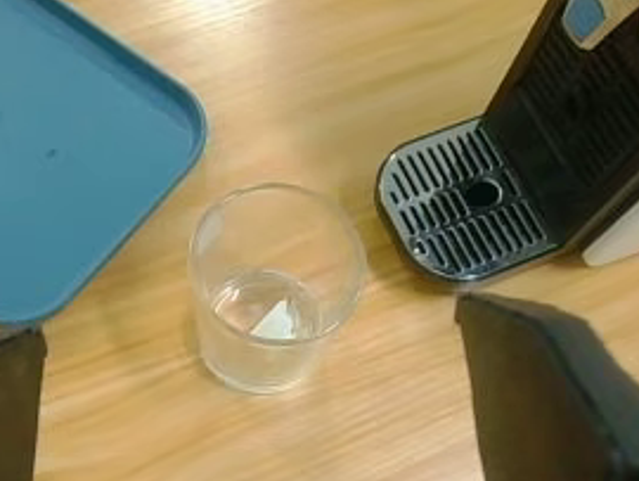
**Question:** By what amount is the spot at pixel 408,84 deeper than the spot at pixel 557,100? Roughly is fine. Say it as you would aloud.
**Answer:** Nine centimetres.

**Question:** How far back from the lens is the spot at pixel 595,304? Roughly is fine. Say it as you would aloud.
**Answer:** Thirty-nine centimetres.

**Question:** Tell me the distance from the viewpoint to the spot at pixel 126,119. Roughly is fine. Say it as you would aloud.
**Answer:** Forty centimetres.

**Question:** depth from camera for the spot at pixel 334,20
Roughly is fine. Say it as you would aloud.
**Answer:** Forty-six centimetres.

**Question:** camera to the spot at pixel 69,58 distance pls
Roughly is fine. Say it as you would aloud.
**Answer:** Forty-one centimetres.

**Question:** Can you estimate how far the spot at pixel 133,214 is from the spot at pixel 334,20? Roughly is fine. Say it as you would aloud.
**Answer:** Eighteen centimetres.

